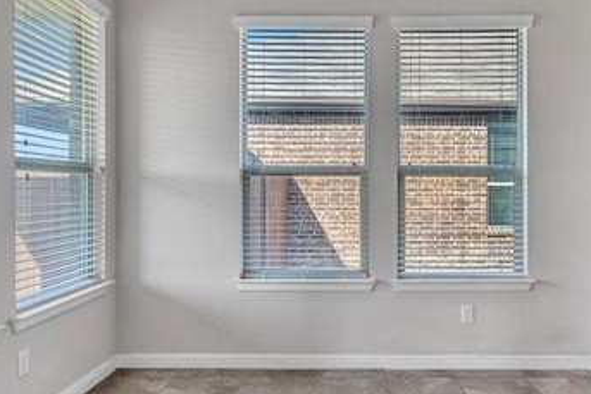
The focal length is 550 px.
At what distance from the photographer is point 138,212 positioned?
390 centimetres

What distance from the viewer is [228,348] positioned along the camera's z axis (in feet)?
12.7

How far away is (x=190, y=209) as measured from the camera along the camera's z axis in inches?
152

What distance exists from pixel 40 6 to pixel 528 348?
3.62 metres

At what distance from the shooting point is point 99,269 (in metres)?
3.72

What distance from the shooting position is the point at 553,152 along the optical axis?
11.8 ft

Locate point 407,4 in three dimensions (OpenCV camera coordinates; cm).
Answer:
(77, -131, 367)

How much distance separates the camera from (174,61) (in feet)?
12.6

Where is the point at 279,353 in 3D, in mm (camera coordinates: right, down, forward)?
(-92, 1066, 3810)

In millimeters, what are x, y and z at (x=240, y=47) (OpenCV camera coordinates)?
(-361, -1020, 3792)

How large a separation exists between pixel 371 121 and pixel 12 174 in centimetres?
212

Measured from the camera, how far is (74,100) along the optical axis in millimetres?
3445

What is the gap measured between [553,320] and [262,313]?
1.99 m

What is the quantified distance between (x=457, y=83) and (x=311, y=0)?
3.75 ft

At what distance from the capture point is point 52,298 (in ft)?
10.3

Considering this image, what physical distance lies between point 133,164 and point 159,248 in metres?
0.60

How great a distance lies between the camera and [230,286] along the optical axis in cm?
385

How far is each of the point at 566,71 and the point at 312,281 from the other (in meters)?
2.23
